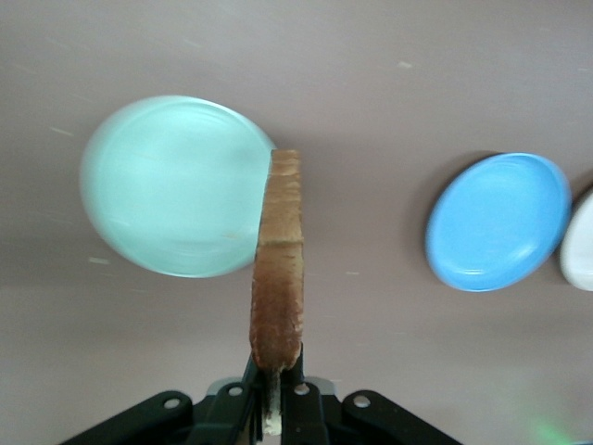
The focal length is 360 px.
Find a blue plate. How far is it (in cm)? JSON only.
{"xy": [497, 222], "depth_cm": 49.1}
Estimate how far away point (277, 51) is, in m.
0.365
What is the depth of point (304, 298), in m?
0.488
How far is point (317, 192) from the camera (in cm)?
43.2
